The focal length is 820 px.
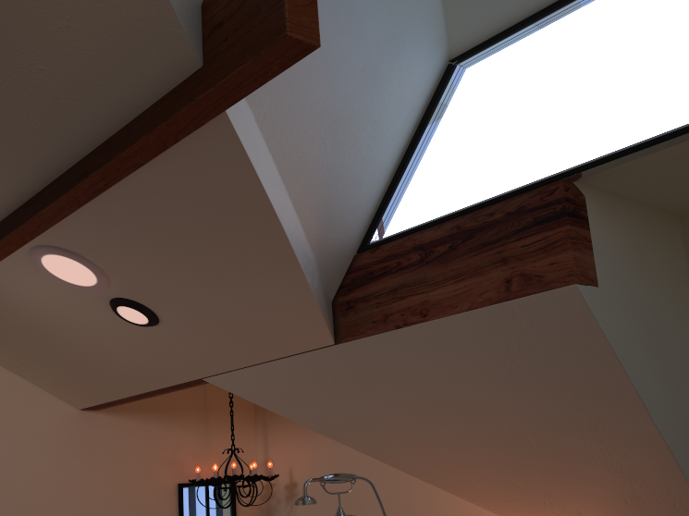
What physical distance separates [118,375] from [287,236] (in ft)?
6.91

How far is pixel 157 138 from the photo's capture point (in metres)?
2.54

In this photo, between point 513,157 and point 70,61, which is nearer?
point 70,61

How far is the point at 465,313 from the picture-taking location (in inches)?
115

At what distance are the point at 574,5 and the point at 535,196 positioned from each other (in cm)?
67

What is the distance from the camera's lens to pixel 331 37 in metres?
2.77

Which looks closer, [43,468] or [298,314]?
[298,314]

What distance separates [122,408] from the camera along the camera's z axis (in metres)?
5.52

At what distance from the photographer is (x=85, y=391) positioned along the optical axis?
4985 millimetres

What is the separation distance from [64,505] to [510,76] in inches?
151

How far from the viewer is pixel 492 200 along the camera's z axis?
2889 millimetres

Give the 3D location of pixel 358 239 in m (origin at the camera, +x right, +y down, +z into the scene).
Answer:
(0.06, -0.07, 3.39)

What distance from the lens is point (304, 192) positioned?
3.05m

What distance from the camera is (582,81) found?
2.75 m

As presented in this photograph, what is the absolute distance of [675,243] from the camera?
122 inches

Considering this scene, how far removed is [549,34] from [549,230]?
0.72 meters

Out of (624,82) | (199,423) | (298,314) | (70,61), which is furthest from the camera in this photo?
(199,423)

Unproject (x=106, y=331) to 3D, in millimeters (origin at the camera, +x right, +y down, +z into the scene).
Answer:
(-1177, 368, 4129)

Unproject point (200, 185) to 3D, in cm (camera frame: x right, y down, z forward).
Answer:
(-48, -24, 281)

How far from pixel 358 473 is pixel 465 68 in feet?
9.67

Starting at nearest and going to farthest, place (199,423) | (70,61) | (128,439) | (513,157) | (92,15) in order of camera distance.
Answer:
(92,15)
(70,61)
(513,157)
(128,439)
(199,423)

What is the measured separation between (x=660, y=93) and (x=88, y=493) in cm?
425
